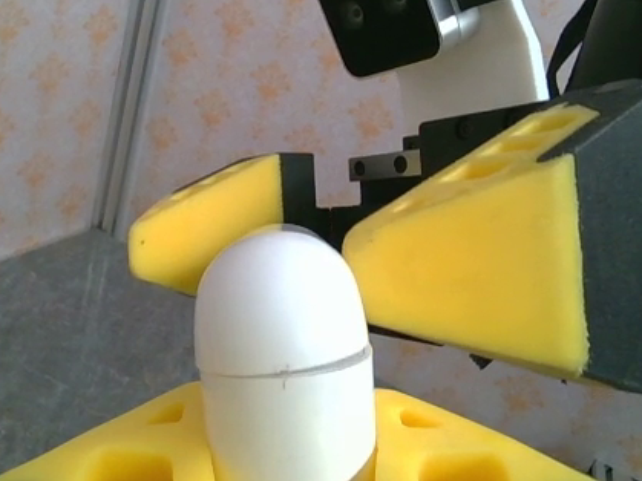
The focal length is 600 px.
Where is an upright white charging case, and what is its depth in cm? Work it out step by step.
Pixel: (281, 399)
Edges: (203, 410), (372, 388)
Size in the image = sqrt((372 - 203)**2 + (410 - 388)**2) = 170 px
Physical size ~ 1.9 cm
Distance from the camera = focal length * physical size / size in the image = 600 * 1.9 / 170 = 6.7 cm
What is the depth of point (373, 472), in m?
0.068
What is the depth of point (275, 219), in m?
0.204
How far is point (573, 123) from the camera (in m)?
0.112
